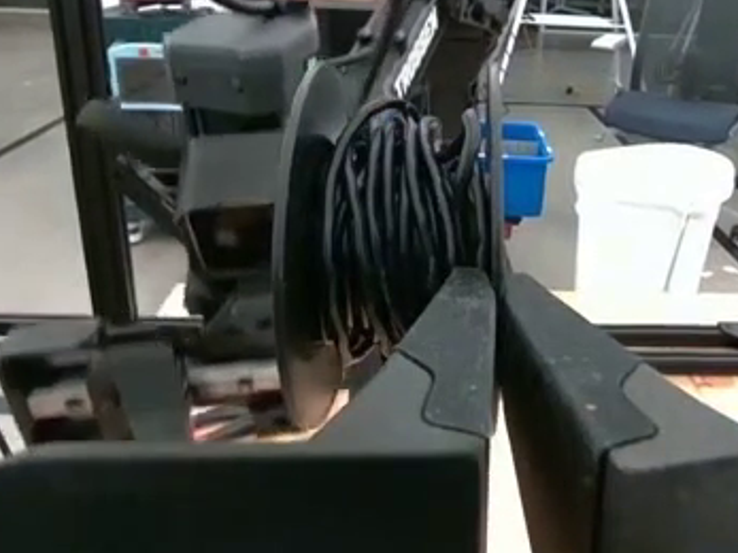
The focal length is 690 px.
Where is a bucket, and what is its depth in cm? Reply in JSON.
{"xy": [651, 188], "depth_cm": 180.9}
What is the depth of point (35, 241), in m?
2.661
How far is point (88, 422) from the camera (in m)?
0.224
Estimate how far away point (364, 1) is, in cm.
230.7
